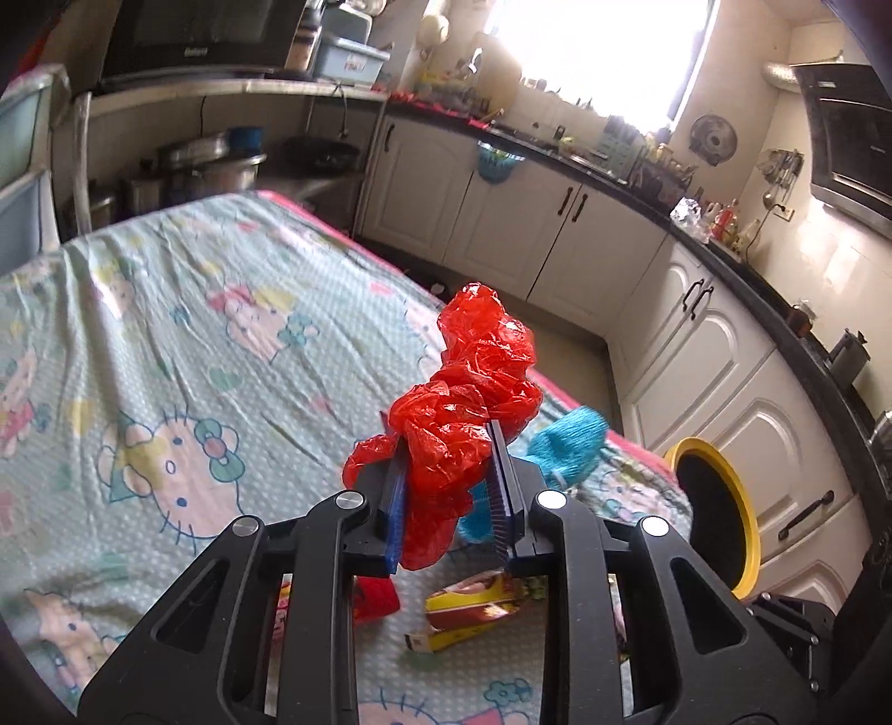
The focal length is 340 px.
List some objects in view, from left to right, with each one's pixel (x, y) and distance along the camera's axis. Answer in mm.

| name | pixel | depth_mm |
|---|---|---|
| metal pot | [198, 151] | 579 |
| metal pot | [226, 175] | 610 |
| metal pot lid | [230, 163] | 606 |
| blue plastic basket | [494, 167] | 1109 |
| blue cloth | [567, 452] | 237 |

